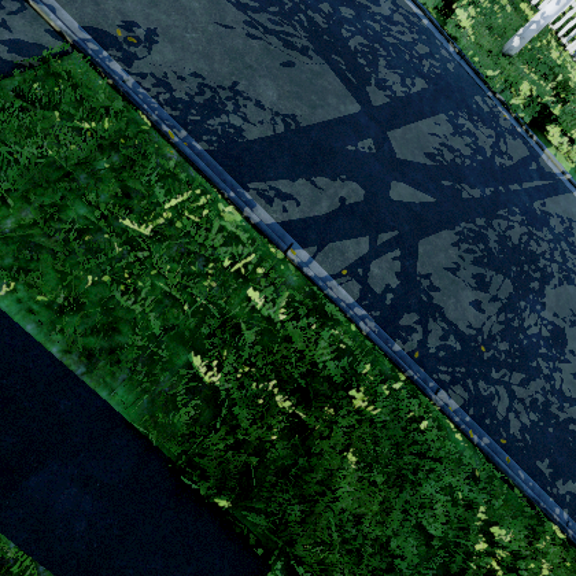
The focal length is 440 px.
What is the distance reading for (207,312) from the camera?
4686mm

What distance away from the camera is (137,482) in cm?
365

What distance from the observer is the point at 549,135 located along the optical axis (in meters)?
10.7

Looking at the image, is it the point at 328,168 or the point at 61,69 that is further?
the point at 328,168

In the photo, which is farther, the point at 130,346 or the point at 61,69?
the point at 61,69

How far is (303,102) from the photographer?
22.7ft

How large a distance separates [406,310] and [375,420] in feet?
5.74

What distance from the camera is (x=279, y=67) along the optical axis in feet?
22.7

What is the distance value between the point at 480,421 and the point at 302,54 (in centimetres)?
614

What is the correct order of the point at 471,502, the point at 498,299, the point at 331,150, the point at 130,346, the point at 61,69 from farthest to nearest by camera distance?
the point at 498,299 → the point at 331,150 → the point at 471,502 → the point at 61,69 → the point at 130,346

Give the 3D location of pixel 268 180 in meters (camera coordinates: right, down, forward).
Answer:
(-0.28, -1.38, 5.97)

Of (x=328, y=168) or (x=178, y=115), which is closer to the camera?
(x=178, y=115)

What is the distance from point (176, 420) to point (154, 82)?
4181 mm

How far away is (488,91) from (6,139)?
9.31m

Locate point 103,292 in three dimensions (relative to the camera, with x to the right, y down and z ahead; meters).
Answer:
(-1.81, 0.06, 4.19)

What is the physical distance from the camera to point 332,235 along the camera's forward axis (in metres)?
6.15

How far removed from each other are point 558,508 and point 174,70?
26.3 ft

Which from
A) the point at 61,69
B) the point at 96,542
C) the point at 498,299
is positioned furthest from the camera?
the point at 498,299

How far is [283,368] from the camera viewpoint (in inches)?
189

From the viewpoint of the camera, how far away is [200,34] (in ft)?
21.0

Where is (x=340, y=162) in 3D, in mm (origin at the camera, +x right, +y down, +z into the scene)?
(755, -1808, 6798)

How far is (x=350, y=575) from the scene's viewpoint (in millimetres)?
4162

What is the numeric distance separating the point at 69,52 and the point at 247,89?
2.28 metres
